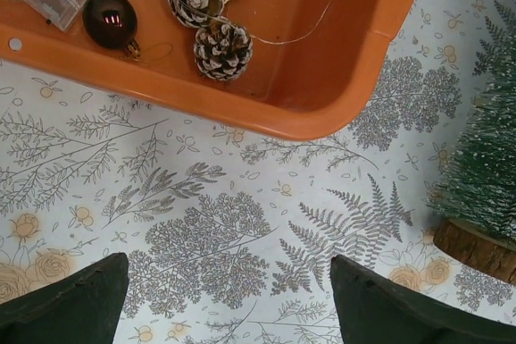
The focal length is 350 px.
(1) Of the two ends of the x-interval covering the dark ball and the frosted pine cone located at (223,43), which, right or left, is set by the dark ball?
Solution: Left.
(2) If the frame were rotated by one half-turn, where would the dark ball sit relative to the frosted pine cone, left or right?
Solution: Right.
